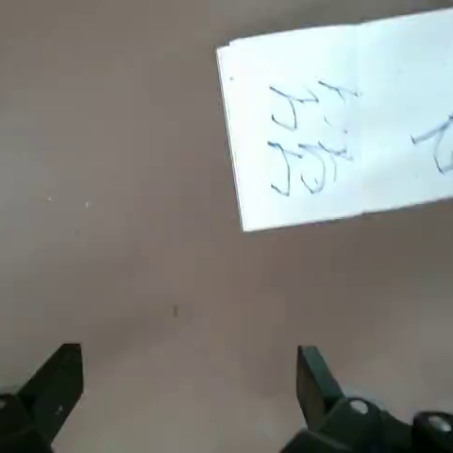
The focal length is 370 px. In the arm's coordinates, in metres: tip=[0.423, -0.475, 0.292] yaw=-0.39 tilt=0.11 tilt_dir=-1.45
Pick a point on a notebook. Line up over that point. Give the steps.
Notebook: pixel (351, 117)
Going straight down, the gripper lands at: (195, 220)
Offset right in the picture ≈ 0.178 m
Offset up in the picture ≈ 0.120 m
Picture right, in the arm's axes = (cos(yaw), sin(yaw)) = (cos(-0.39), sin(-0.39)) = (0.925, -0.380)
Picture up, in the arm's axes = (-sin(yaw), cos(yaw)) = (0.380, 0.925)
Move = offset right × picture right + offset up × picture up = 0.178 × (0.925, -0.380) + 0.120 × (0.380, 0.925) = (0.210, 0.043) m
New position = tip + move = (0.423, -0.475) + (0.210, 0.043) = (0.633, -0.432) m
Distance to move = √(0.210² + 0.043²) = 0.214 m
Lined up before moving (within 0.02 m)? 0.214 ≥ 0.02, so no
